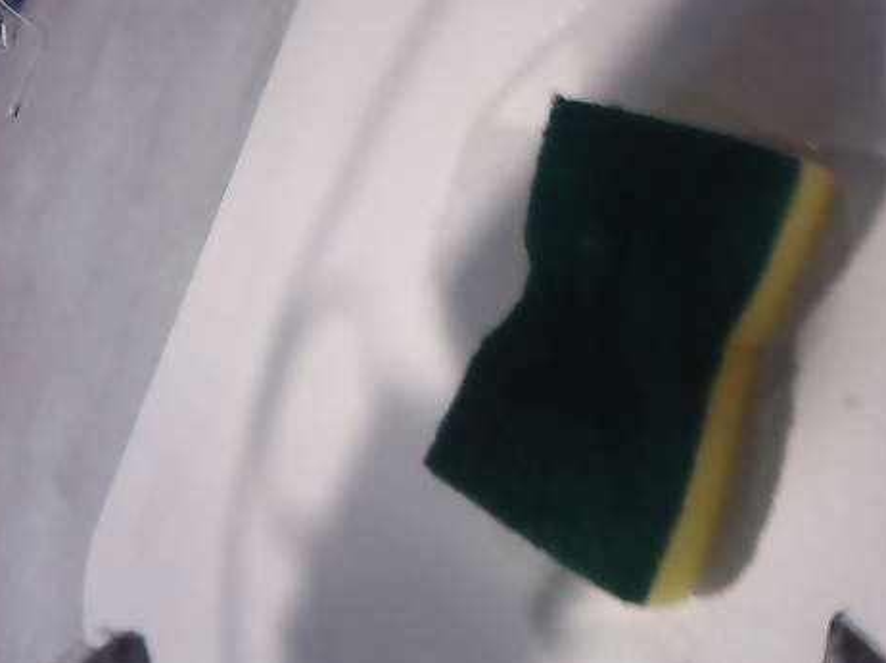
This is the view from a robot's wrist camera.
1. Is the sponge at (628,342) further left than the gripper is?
No
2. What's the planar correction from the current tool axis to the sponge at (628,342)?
It's 0.8in to the right and 1.3in down.
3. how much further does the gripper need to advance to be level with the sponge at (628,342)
Roughly 4.1in ahead of the tips.
